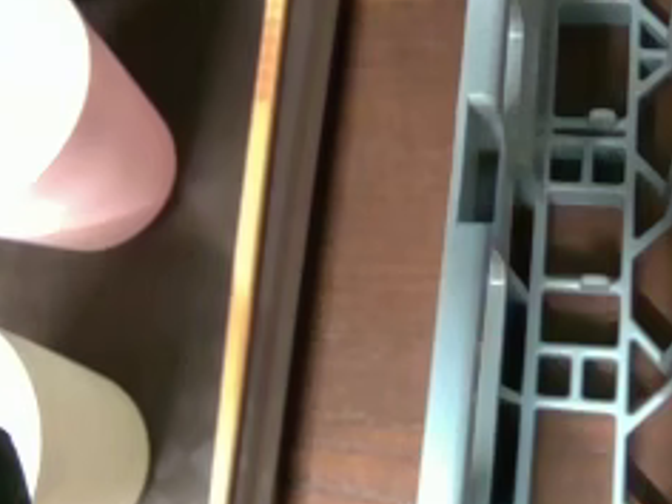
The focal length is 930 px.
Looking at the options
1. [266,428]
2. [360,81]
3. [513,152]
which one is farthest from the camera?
[360,81]

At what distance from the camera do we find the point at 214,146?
340mm

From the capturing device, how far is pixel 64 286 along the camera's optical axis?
13.49 inches

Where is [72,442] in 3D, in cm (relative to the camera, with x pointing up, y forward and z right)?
(-5.0, 26.3, -6.9)

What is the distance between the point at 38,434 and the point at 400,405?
0.111 metres

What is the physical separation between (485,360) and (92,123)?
5.13 inches

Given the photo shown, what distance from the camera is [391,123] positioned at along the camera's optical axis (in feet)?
1.066

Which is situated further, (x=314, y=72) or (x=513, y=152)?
(x=314, y=72)

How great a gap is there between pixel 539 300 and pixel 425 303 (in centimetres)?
4.2

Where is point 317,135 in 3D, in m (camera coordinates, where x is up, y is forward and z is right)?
(0.041, 0.326, -0.006)

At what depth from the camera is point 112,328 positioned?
0.334 meters

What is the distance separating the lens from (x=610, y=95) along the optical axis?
0.297m

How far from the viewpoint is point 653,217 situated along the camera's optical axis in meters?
0.284

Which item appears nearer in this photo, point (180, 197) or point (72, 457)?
point (72, 457)

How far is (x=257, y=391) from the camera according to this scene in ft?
1.022

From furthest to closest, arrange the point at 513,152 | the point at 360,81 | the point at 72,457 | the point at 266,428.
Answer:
the point at 360,81 → the point at 266,428 → the point at 72,457 → the point at 513,152

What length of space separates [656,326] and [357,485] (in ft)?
0.349

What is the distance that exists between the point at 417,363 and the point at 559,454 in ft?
0.176

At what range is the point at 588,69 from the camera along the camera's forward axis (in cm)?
30.1

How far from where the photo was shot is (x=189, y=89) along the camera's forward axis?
0.348 m

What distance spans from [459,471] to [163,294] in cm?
16.3

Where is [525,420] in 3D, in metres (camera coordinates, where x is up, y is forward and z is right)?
(-0.049, 0.274, 0.057)
